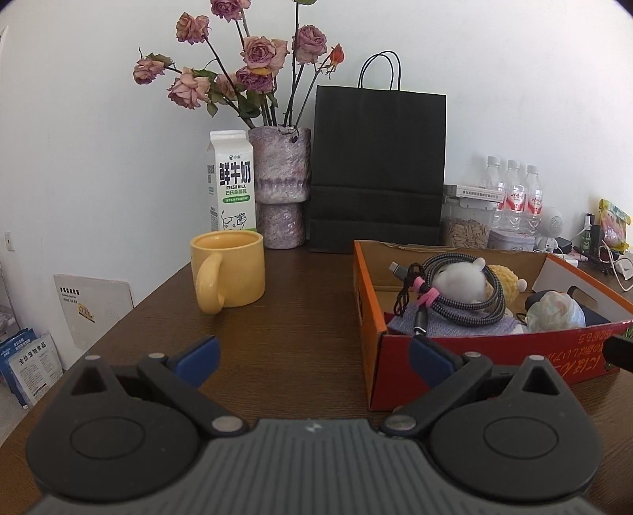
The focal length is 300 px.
Tell me the distance from the viewpoint to the point at (299,366). Answer: Maybe 10.0 inches.
Tell me the distance from the viewpoint to the point at (264,119). Answer: Maybe 19.7 inches.
Tell me the distance from the viewpoint to the point at (297,444). Answer: Maybe 2.0 inches.
